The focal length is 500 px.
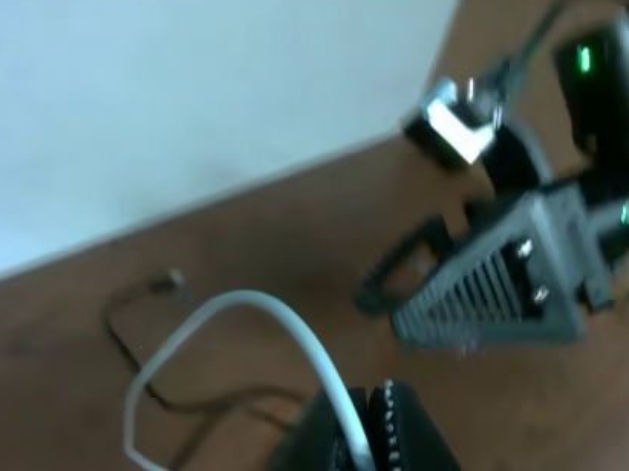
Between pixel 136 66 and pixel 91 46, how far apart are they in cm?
5.5

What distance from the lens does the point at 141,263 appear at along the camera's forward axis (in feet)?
2.19

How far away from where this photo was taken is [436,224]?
0.981ft

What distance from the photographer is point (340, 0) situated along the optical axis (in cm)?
70.1

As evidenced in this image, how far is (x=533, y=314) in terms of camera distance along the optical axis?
7.77 inches

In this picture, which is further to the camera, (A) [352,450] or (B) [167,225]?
(B) [167,225]

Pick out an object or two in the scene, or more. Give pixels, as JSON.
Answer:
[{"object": "white cable", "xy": [244, 297]}]

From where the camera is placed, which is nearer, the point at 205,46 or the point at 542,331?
the point at 542,331

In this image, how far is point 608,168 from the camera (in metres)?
0.26

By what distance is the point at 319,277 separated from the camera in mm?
708

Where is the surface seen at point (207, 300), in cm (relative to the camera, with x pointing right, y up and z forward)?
(-13.3, -8.2, 64.4)

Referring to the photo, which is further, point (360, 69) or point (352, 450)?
point (360, 69)

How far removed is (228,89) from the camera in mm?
665

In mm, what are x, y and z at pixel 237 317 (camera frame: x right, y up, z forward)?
(-93, -102, 633)

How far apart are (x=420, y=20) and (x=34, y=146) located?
2.084ft

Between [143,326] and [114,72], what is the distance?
0.931ft

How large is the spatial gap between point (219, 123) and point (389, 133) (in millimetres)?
448

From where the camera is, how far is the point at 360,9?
73.8 cm
